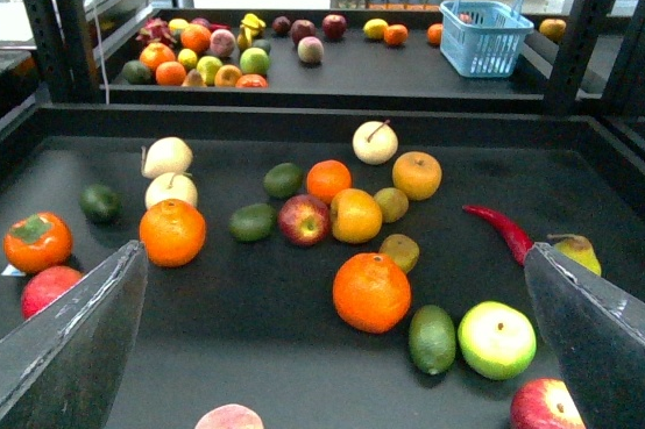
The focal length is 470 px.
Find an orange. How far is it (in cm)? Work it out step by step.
Position in the image: (370, 292)
Edge pixels: (342, 264), (400, 322)
Span in pixels = sqrt((400 - 342)^2 + (322 - 264)^2) = 82 px
True span: about 9.8 cm
Distance = focal length * true span / span in pixels = 470 * 9.8 / 82 = 56.2 cm
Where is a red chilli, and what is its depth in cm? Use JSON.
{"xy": [498, 228], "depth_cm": 74.6}
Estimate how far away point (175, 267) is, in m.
0.681
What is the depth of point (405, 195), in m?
0.790
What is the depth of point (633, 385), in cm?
7.2
